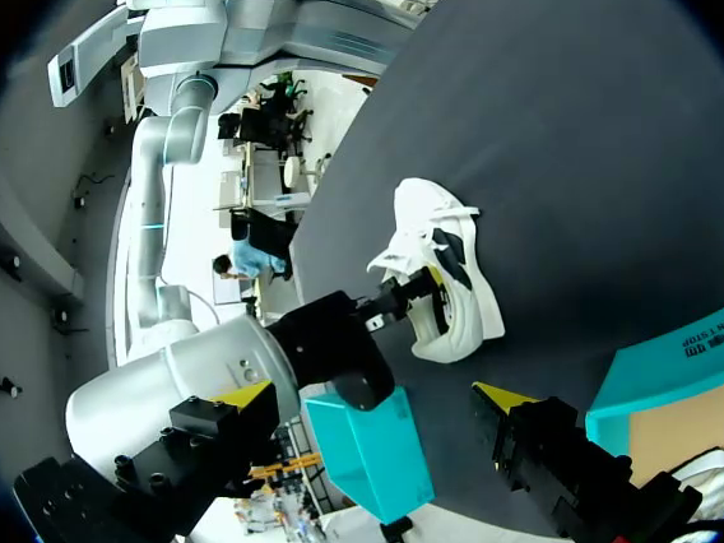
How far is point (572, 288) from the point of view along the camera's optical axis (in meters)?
0.235

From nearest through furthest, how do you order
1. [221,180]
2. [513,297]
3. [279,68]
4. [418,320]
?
[513,297]
[418,320]
[279,68]
[221,180]

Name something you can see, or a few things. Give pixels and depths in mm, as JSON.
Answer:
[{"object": "white shoe", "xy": [460, 279], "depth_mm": 323}]

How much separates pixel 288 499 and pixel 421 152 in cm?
326.5

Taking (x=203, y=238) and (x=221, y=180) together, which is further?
(x=221, y=180)

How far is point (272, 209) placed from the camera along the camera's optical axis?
3.220 m

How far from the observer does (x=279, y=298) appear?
3.223 metres

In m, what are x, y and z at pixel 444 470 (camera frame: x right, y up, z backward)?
(0.164, -0.405, -0.420)

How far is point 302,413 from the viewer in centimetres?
289.2

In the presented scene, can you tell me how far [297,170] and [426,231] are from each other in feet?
8.013

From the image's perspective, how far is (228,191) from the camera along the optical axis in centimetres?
353.3

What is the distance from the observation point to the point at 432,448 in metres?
0.455

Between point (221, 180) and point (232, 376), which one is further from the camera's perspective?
point (221, 180)

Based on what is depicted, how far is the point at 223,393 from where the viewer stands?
0.144m

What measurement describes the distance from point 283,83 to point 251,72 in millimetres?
4211

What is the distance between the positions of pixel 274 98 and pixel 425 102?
427.6cm

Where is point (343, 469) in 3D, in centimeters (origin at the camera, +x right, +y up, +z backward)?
(-6.8, -64.0, -70.2)

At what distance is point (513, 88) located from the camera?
26.0cm
